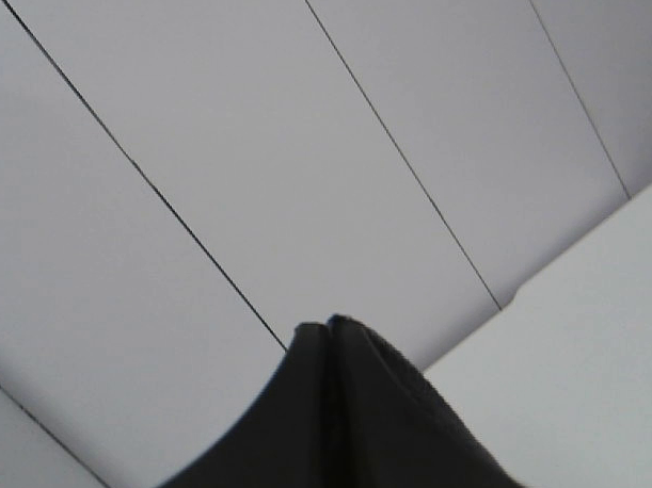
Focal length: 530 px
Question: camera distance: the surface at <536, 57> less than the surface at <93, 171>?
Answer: No

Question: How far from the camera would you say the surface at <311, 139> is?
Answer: 946 millimetres

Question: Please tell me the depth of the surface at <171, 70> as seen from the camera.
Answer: 850 millimetres

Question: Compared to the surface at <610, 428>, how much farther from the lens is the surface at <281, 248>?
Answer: 239 millimetres

